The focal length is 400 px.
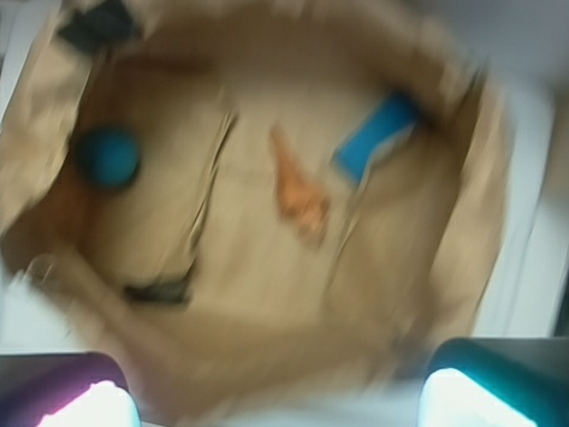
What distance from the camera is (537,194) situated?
301mm

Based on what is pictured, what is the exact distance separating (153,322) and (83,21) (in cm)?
17.5

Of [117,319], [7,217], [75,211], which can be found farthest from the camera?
[75,211]

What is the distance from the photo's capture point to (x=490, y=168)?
0.18m

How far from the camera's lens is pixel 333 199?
0.29 meters

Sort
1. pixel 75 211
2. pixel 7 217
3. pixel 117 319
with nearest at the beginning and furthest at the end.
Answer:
pixel 7 217 < pixel 117 319 < pixel 75 211

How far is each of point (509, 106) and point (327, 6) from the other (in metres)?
0.17

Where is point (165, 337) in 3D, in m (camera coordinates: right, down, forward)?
(-0.074, 0.077, 0.238)

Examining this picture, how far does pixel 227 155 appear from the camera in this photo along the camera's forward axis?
29.0 centimetres

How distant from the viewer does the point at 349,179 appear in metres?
0.29

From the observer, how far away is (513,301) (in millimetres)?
301

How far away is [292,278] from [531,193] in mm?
191

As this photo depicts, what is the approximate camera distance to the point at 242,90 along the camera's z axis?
11.41 inches

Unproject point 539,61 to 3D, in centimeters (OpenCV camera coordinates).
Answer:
(17.0, -10.1, 26.4)

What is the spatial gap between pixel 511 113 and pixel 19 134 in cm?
32.0

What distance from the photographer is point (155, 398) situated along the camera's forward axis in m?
0.17

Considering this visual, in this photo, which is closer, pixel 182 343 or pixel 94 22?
pixel 94 22

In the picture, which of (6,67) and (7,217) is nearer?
(7,217)

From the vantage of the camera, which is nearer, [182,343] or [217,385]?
[217,385]

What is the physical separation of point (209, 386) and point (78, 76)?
0.16 meters

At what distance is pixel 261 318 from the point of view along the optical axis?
290 mm

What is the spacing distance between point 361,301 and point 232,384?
0.13m

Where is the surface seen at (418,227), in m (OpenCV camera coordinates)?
(0.098, 0.010, 0.294)
